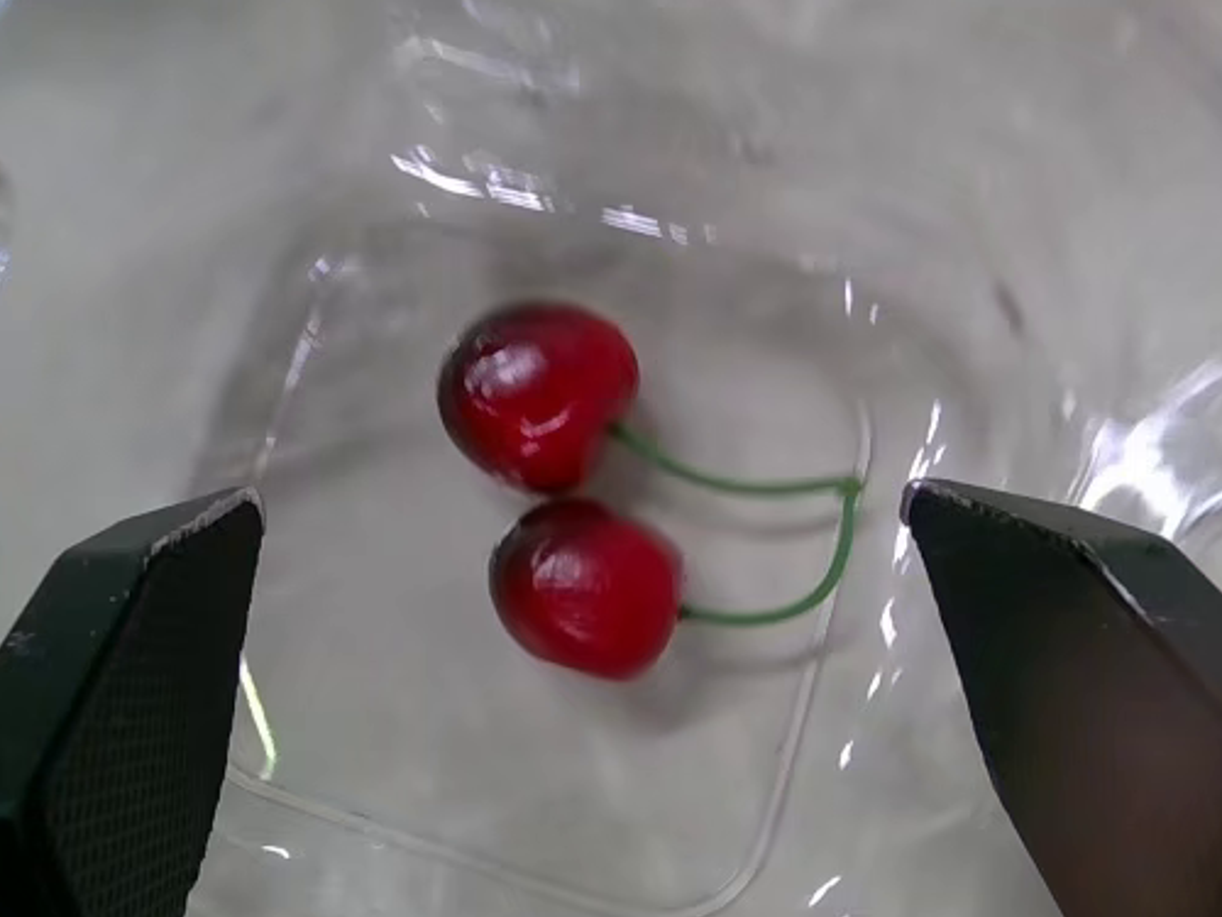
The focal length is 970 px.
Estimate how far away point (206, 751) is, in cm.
8.0
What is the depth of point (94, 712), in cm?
6.1
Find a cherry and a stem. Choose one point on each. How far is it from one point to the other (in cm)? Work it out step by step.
Cherry: pixel (536, 382), depth ≈ 15.0 cm
Stem: pixel (851, 487), depth ≈ 16.0 cm
Difference across the image ≈ 5.6 cm
Depth difference = 16.0 - 15.0 = 1.0 cm
Straight-line distance = √(difference across the image² + depth difference²) = √(5.6² + 1.0²) = 5.7 cm
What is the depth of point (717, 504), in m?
0.162
